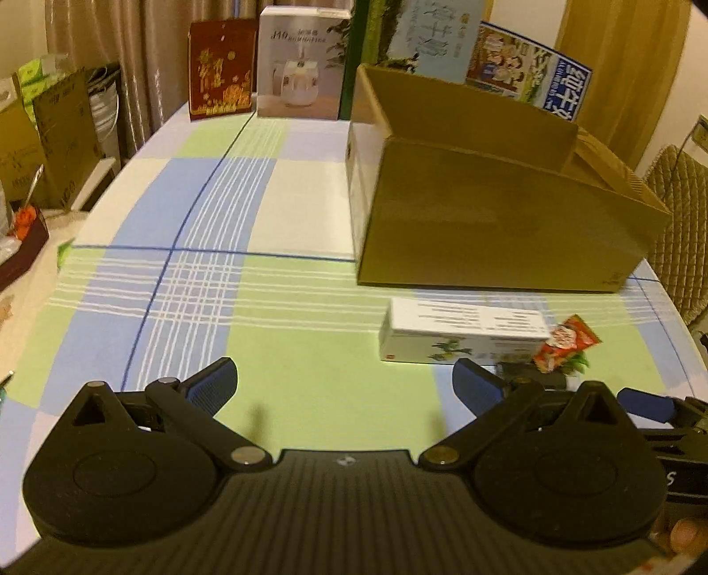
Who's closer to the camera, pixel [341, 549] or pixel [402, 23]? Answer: pixel [341, 549]
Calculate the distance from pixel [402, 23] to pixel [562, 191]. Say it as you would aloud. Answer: three hundred seventy-four millimetres
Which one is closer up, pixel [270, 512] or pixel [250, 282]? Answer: pixel [270, 512]
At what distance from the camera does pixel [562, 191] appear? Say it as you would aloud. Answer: two hundred one millimetres
